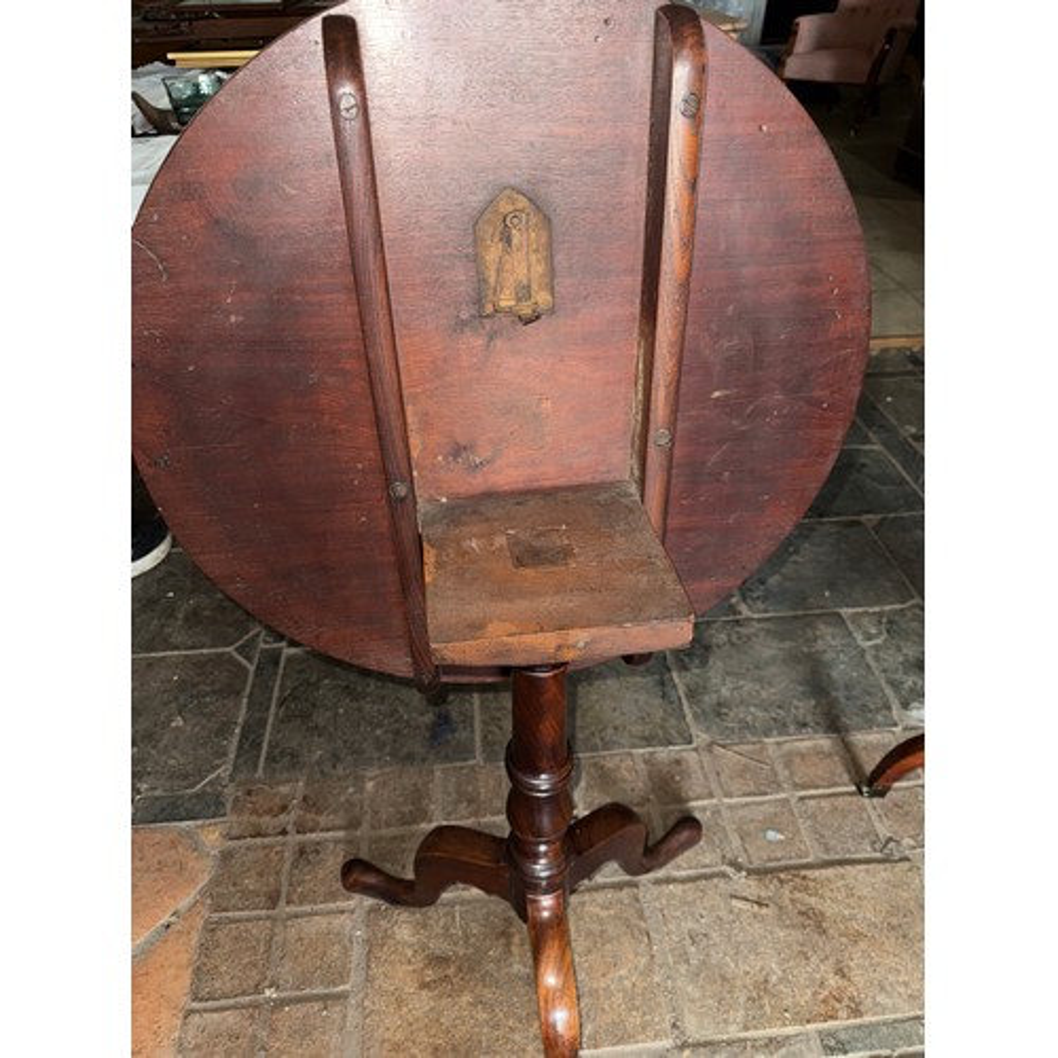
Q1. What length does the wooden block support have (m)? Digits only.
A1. 0.24

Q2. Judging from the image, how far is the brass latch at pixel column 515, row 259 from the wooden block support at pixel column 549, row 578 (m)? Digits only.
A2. 0.30

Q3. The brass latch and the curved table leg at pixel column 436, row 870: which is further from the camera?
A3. curved table leg

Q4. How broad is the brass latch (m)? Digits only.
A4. 0.07

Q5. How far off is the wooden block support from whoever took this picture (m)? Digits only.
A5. 1.41

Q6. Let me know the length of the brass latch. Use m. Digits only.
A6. 0.13

